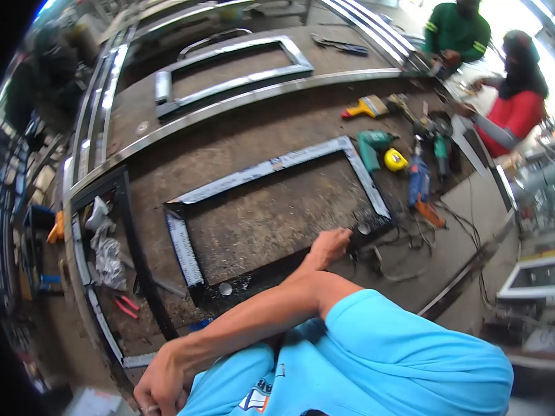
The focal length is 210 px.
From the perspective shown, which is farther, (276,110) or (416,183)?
(276,110)

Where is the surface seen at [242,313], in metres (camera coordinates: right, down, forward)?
(-0.048, 0.133, 0.244)

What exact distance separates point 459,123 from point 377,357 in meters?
1.245

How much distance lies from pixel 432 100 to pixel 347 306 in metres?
1.166

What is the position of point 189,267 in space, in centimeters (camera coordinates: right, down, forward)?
(-26.5, 17.5, 57.4)

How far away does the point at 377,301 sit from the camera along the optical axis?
214mm

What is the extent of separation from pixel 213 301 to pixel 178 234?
0.224 meters

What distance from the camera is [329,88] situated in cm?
73.9

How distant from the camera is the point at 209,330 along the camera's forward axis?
224 mm

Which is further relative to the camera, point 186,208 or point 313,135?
point 313,135

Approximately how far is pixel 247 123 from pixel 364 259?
1.176m

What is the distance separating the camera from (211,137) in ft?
2.324

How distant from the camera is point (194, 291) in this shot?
56.4 cm

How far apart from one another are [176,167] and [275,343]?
63.7 cm

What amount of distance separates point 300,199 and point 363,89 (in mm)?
593

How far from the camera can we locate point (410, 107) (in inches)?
31.37

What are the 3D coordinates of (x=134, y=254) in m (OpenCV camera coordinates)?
(-0.476, 0.152, 0.572)

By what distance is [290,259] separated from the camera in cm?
61.0

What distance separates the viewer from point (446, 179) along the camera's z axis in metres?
0.668

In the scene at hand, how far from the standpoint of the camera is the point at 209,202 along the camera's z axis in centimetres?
64.8
